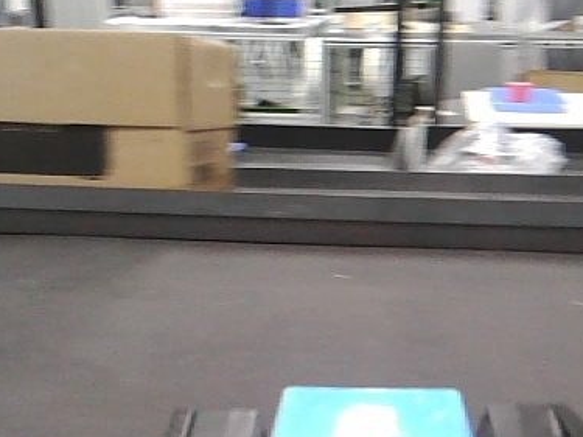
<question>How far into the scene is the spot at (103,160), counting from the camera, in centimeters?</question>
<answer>118.1 centimeters</answer>
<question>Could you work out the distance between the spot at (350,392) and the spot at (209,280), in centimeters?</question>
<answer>91.8 centimeters</answer>
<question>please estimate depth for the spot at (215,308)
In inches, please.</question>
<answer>37.0 inches</answer>
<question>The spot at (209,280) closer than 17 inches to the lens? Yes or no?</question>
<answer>no</answer>
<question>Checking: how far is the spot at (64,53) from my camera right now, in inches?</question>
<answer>44.2 inches</answer>
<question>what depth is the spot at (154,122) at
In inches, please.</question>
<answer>44.8 inches</answer>
